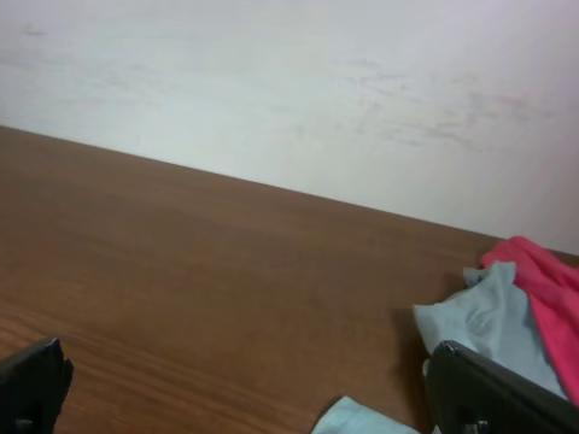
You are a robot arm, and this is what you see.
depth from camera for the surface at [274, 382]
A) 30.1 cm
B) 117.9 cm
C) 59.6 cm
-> A
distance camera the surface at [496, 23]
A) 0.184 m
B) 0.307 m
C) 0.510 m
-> C
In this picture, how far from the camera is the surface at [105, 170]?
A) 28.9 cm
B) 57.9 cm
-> B
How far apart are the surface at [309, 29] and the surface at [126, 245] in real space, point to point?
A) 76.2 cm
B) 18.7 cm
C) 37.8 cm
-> C
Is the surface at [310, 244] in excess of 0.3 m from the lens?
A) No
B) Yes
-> B
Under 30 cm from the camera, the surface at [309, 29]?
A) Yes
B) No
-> B
